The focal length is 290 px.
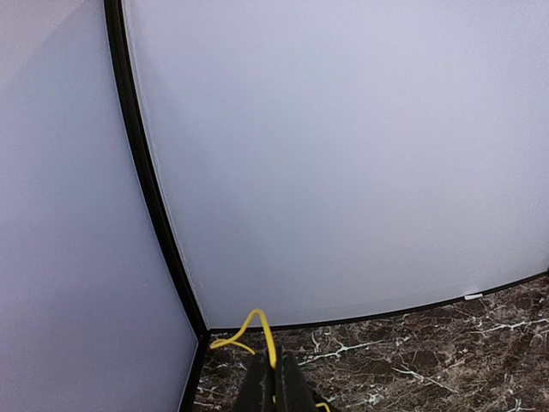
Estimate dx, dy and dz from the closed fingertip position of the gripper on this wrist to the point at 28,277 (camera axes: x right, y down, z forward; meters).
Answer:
(-0.302, 0.034, 0.185)

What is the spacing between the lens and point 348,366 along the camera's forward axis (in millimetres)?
600

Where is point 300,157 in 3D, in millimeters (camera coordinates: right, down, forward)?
(68, -102, 598)

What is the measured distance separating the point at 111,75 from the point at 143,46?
0.291 feet

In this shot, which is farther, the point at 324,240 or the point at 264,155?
the point at 324,240

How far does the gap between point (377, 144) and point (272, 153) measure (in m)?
0.22

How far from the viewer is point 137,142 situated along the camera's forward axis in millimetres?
572

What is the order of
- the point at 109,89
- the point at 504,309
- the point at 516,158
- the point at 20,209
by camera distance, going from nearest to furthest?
the point at 20,209, the point at 109,89, the point at 516,158, the point at 504,309

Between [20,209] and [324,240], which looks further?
[324,240]

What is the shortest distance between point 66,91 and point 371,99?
1.834ft

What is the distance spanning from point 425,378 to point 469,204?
42.8 centimetres

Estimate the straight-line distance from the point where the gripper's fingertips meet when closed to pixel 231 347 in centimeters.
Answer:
70.3

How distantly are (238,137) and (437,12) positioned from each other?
511 mm

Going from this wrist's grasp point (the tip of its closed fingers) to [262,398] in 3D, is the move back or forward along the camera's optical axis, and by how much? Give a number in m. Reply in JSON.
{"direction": "back", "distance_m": 0.027}

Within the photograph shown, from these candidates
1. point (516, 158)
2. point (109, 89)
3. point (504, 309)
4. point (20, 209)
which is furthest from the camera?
point (504, 309)

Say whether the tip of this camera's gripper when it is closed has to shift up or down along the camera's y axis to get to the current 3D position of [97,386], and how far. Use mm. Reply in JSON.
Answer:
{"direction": "down", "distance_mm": 230}

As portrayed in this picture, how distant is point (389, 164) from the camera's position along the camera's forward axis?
23.31 inches

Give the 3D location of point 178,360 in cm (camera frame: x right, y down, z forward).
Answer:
(-22.3, 38.7, 65.0)

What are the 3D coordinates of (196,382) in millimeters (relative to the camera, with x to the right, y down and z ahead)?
(-174, 428, 619)

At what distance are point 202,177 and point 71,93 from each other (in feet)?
1.07

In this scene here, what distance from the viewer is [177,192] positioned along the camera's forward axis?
0.64 metres

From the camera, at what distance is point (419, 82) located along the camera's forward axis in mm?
518

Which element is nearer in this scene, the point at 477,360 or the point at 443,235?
the point at 477,360

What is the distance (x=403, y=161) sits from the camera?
58.7 cm

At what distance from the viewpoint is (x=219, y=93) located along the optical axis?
21.76 inches

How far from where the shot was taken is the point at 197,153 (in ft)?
1.98

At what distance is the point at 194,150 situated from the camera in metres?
0.60
